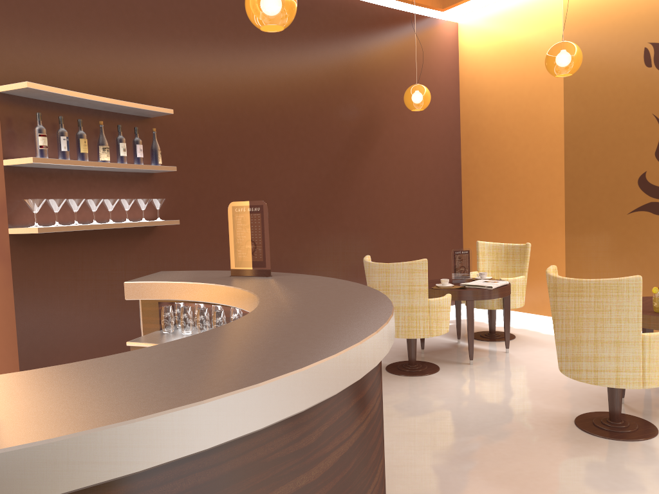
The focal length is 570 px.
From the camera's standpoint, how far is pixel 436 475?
3.08 metres

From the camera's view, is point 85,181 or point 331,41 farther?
point 331,41

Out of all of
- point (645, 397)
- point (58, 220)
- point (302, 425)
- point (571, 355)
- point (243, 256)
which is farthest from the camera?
point (645, 397)

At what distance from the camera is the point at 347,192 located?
645 cm

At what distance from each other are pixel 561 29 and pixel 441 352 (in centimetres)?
376

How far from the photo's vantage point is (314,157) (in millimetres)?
6119

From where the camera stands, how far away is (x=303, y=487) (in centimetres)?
138

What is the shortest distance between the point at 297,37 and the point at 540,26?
110 inches

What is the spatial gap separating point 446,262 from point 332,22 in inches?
130

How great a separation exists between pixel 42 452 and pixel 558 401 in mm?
3919

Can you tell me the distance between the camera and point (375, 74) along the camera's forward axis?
21.9 ft

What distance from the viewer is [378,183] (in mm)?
6750

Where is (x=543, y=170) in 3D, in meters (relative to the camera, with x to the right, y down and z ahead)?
(2.46, -0.88, 6.55)

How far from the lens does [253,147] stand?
554cm

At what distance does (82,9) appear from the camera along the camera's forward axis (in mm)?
4055

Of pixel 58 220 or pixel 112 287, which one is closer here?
pixel 58 220

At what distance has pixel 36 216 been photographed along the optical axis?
3572 mm

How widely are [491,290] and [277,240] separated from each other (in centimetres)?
214

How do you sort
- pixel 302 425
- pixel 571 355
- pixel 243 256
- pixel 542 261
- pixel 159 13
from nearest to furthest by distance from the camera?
pixel 302 425, pixel 243 256, pixel 571 355, pixel 159 13, pixel 542 261

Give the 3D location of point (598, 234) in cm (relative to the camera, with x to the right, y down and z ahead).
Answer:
(286, -13, 605)

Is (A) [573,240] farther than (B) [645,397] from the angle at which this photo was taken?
Yes

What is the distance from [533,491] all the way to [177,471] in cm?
233

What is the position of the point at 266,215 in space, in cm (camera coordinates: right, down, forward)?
(-34, -17, 308)
